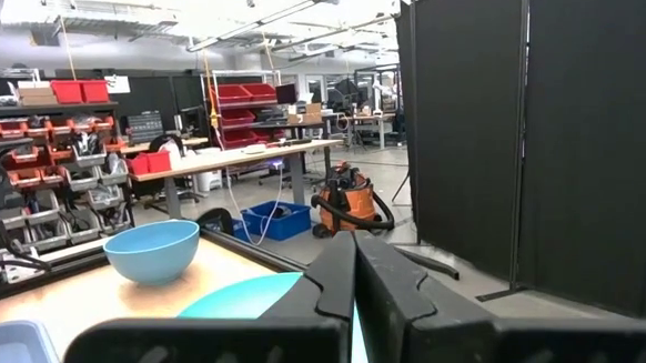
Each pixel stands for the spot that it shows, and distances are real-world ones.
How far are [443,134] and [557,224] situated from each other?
815 mm

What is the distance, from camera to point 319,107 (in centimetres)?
399.2

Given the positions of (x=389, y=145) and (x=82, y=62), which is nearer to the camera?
(x=82, y=62)

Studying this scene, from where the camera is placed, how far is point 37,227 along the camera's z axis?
182.4 centimetres

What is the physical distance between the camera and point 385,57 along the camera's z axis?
6049mm

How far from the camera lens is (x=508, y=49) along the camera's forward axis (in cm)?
170.1

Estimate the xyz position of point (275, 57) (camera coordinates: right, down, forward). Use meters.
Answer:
(-0.730, -1.920, 5.532)

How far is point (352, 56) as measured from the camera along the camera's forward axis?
5946mm

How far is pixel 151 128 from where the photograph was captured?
423.2 cm

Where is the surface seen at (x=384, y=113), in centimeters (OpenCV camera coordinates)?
(100.2, -110.4, 588.2)

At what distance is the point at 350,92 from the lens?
18.561 ft

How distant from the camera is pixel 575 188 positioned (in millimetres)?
1578

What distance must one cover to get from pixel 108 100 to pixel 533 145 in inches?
89.63

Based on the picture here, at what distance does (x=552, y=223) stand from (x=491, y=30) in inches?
38.51

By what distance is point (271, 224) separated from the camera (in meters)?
2.86

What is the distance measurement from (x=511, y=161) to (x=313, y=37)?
168.09 inches

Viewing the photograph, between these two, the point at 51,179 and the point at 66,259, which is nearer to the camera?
the point at 66,259

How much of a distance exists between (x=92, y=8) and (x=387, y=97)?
13.923ft

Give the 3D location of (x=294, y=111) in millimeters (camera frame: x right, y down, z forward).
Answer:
(-315, -775, 3982)

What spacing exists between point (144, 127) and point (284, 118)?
1.65m

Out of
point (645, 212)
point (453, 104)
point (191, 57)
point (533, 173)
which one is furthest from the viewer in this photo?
point (191, 57)

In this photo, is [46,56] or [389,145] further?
[389,145]

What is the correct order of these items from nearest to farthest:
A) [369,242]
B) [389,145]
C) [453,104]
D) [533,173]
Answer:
[369,242] → [533,173] → [453,104] → [389,145]
